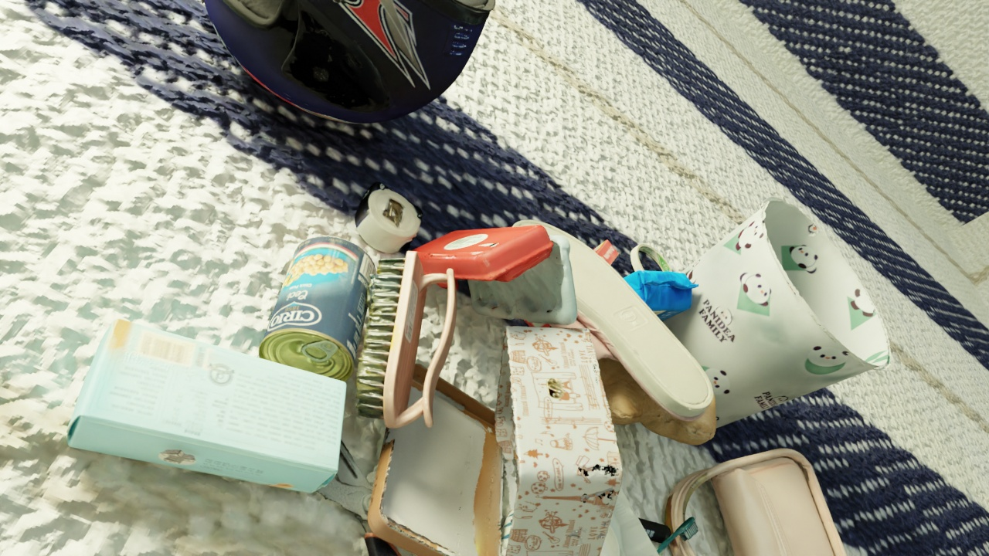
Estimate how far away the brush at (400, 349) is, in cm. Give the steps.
Opposite edges: (417, 255), (386, 426)
Physical span across the view: about 14.5 cm
Apparent span = sqrt((417 - 386)^2 + (426 - 255)^2) = 174 px
Focal length: about 710 px
Depth = focal length * physical span / apparent span = 710 * 14.5 / 174 = 59.2 cm
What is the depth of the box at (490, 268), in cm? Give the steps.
Opposite edges: (421, 272), (571, 272)
Physical span across the view: about 14.4 cm
Apparent span = 571 - 421 = 150 px
Depth = focal length * physical span / apparent span = 710 * 14.4 / 150 = 68.2 cm
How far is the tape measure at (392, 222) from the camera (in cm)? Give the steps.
Opposite edges: (360, 201), (416, 234)
Physical span across the view: about 6.9 cm
Apparent span = sqrt((416 - 360)^2 + (234 - 201)^2) = 65 px
Depth = focal length * physical span / apparent span = 710 * 6.9 / 65 = 75.4 cm
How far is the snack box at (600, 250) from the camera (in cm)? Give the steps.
Opposite edges: (613, 244), (533, 326)
Physical span across the view: about 14.0 cm
Apparent span = sqrt((613 - 533)^2 + (326 - 244)^2) = 115 px
Depth = focal length * physical span / apparent span = 710 * 14.0 / 115 = 86.4 cm
